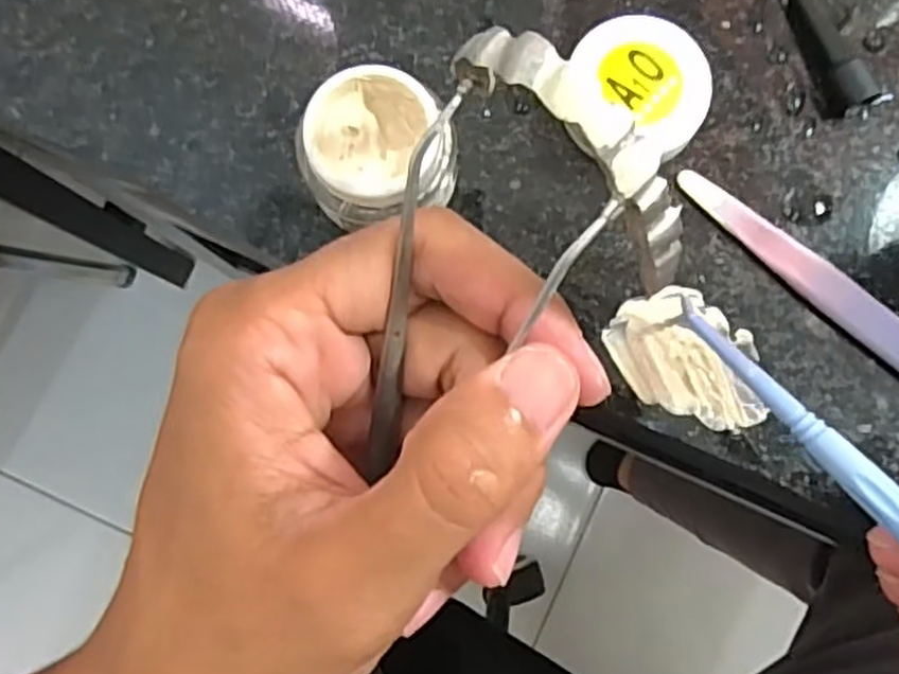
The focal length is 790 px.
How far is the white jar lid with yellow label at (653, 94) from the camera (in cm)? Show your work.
Endpoints: (589, 30), (695, 135)
True size ≈ 3.3 cm
Apparent size = √((695 − 589)² + (135 − 30)²) = 149 px
Distance = focal length × true size ÷ apparent size = 790 × 3.3 ÷ 149 = 17.5 cm
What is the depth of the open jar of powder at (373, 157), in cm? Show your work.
Endpoints: (366, 64), (366, 226)
True size ≈ 3.4 cm
Apparent size = 226 − 64 = 162 px
Distance = focal length × true size ÷ apparent size = 790 × 3.4 ÷ 162 = 16.6 cm
